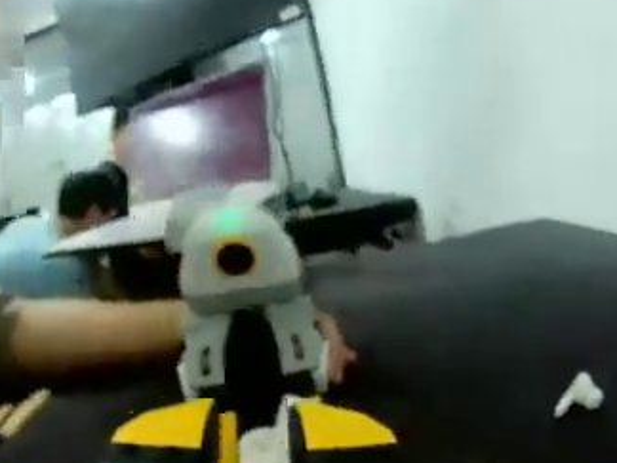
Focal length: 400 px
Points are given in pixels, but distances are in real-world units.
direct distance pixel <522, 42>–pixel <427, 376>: 24 inches
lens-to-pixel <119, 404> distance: 10 inches
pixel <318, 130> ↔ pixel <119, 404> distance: 88 inches
